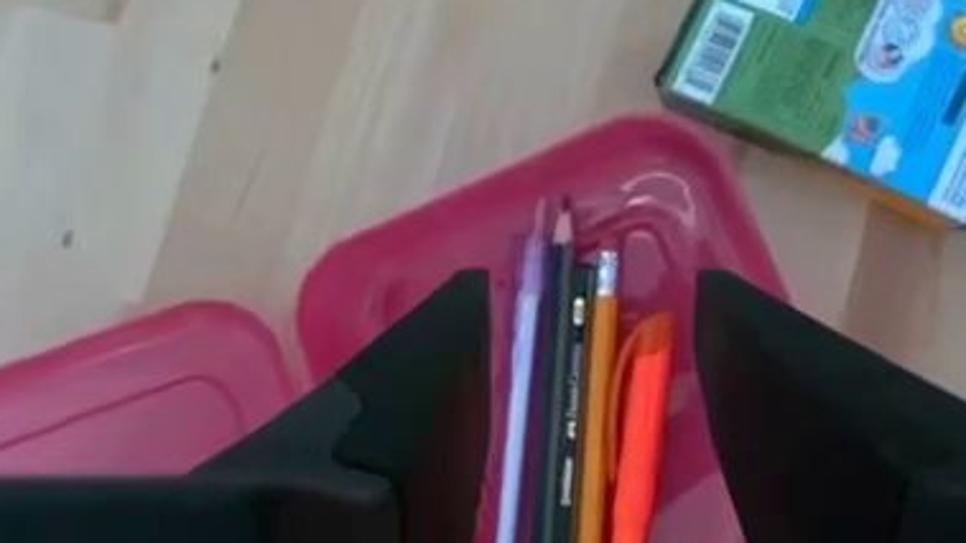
**Question:** From the hand camera, give the orange pen at pixel (648, 350)'s vertical offset from the gripper centerline. Reply in plain English.
**Answer:** 8.3 cm down in the tool frame.

**Question:** Side offset from my fingertips to the orange pen at pixel (648, 350)? Reply in plain English.
**Answer:** Around 2.8 cm right.

**Question:** How far is the pencil at pixel (556, 309) from the end of the gripper fingers? Reply in plain English.
**Answer:** About 14.6 cm from the pencil at pixel (556, 309).

**Question:** What advance is still needed to bring the fingertips level with the orange pen at pixel (648, 350)? Reply in plain English.
**Answer:** About 12.1 cm along the axis.

